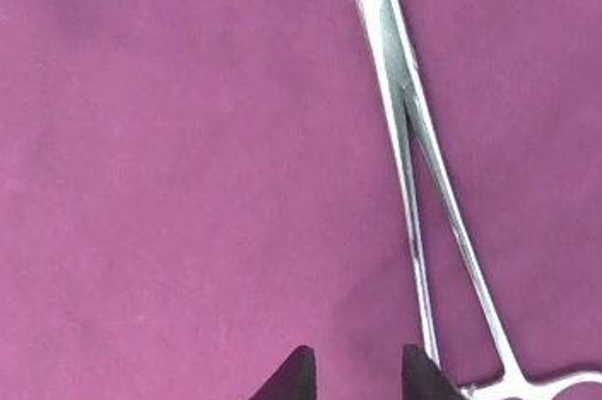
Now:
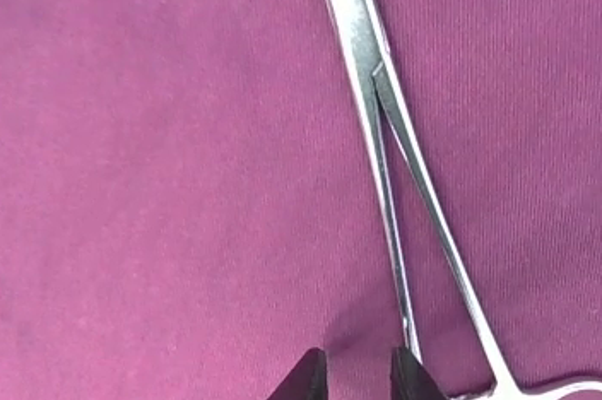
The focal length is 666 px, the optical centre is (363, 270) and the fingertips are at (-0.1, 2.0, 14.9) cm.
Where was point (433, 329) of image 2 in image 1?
[449, 324]
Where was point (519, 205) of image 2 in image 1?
[533, 204]
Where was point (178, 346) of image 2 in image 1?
[227, 339]
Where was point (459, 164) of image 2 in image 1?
[480, 167]
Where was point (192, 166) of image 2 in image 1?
[246, 172]
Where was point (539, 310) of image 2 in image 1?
[548, 303]
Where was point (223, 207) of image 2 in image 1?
[272, 209]
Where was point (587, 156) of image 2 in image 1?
[595, 158]
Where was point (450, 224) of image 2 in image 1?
[467, 224]
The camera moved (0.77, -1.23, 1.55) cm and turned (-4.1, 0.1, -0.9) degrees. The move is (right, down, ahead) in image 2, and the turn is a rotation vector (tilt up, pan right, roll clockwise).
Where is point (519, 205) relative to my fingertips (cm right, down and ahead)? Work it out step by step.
In image 1: (533, 204)
Lens distortion: small
Without the rotation = (533, 204) rotated by (4.1, -0.1, 0.9) degrees = (535, 158)
Disparity in y = 158 − 205 = -47 px
Pixels from centre = 158 − 270 = -112 px
Depth = (focal length × move down − pixels from centre × move ahead) / disparity = (666 × (-1.23) − (-112) × 1.55) / (-47) = (-819.18 − (-173.6)) / (-47) = -645.58 / (-47) = 13.7 cm
Right of the camera = (x − centre x) × depth / focal length = (519 − 363) × 13.7 / 666 = 3.2 cm
Down from the camera = (y − centre y) × depth / focal length = (205 − 270) × 13.7 / 666 = -1.3 cm
From the fingertips = (right, down, depth) − fingertips = (3.2, -1.3, 13.7) − (-0.1, 2.0, 14.9) = (3.3, -3.3, -1.2) cm
Would the fingertips close on that exact spot? no
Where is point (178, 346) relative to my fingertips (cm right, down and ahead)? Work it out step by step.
In image 1: (227, 339)
Lens distortion: small
Without the rotation = (227, 339) rotated by (4.1, -0.1, 0.9) degrees = (226, 289)
Disparity in y = 289 − 346 = -57 px
Pixels from centre = 289 − 270 = 19 px
Depth = (focal length × move down − pixels from centre × move ahead) / disparity = (666 × (-1.23) − 19 × 1.55) / (-57) = (-819.18 − 29.45) / (-57) = -848.63 / (-57) = 14.9 cm
Right of the camera = (x − centre x) × depth / focal length = (178 − 363) × 14.9 / 666 = -4.1 cm
Down from the camera = (y − centre y) × depth / focal length = (346 − 270) × 14.9 / 666 = 1.7 cm
From the fingertips = (right, down, depth) − fingertips = (-4.1, 1.7, 14.9) − (-0.1, 2.0, 14.9) = (-4.0, -0.3, 0.0) cm
Would the fingertips close on that exact spot? maybe
